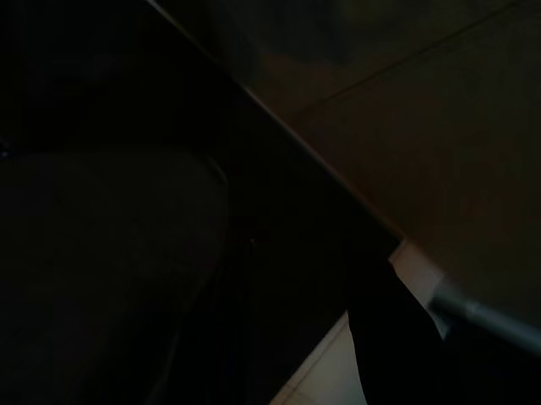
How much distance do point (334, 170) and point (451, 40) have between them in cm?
48.4

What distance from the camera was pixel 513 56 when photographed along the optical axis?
25.7cm

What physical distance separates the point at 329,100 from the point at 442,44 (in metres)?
0.235

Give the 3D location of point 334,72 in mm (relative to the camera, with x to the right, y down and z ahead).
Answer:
(84, -165, 445)

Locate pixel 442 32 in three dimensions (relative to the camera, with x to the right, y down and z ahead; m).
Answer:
(0.144, -0.139, 0.284)

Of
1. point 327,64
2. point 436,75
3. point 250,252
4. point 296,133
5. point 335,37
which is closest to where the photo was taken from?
point 250,252

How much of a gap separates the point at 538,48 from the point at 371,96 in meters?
0.202

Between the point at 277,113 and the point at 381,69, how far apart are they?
16.00 inches

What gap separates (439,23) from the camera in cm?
27.8

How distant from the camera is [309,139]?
76.5 cm

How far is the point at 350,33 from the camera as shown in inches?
14.27

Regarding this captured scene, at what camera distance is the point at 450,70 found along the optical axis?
310 mm

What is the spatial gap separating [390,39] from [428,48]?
0.040m

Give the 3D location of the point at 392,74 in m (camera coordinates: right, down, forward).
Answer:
(0.133, -0.135, 0.370)

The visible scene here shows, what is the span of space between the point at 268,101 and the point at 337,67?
13.32 inches

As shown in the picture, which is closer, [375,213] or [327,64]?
[327,64]

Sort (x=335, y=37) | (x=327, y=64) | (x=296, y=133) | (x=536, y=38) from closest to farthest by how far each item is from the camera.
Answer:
1. (x=536, y=38)
2. (x=335, y=37)
3. (x=327, y=64)
4. (x=296, y=133)

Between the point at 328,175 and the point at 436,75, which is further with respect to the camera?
the point at 328,175

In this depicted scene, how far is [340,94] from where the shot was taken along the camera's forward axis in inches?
18.97

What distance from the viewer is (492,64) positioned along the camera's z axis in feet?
0.902

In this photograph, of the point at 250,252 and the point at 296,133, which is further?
the point at 296,133

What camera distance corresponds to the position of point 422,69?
33.3cm

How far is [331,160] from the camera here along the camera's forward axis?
0.780 meters
